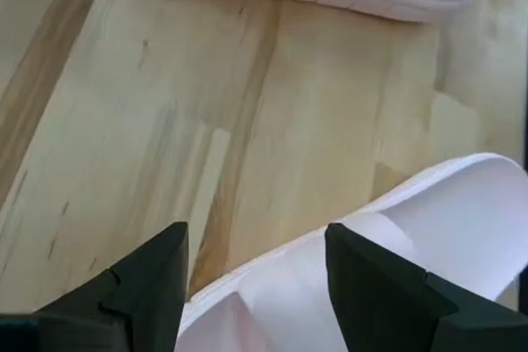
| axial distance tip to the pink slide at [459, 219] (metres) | 0.108 |
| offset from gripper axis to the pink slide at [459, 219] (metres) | right by 0.130, then down by 0.046 |
